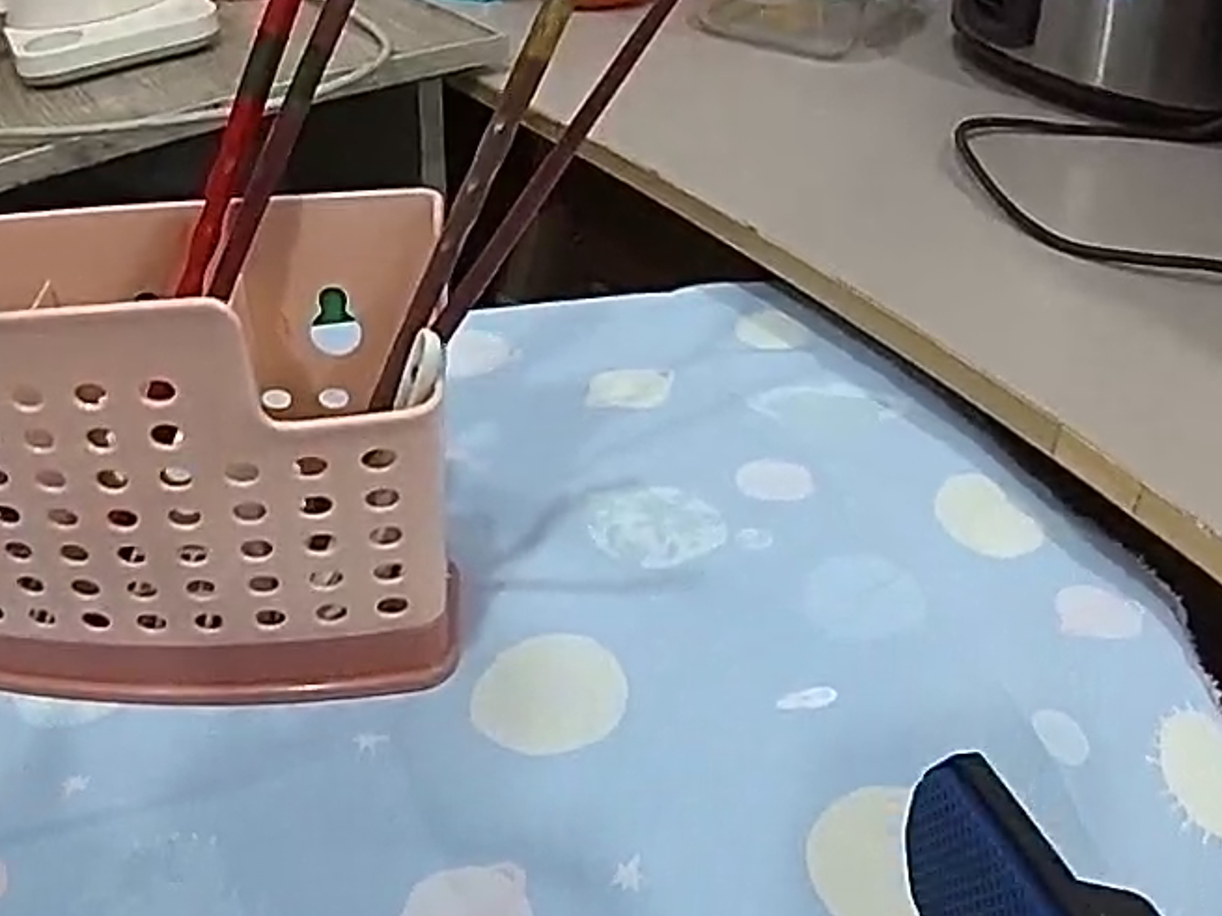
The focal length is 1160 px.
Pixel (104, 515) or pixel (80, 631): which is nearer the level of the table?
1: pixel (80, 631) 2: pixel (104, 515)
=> 1
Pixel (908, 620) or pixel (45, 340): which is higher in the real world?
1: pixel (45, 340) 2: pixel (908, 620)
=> 1
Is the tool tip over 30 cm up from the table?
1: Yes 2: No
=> 2
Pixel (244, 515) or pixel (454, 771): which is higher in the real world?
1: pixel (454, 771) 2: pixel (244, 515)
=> 2
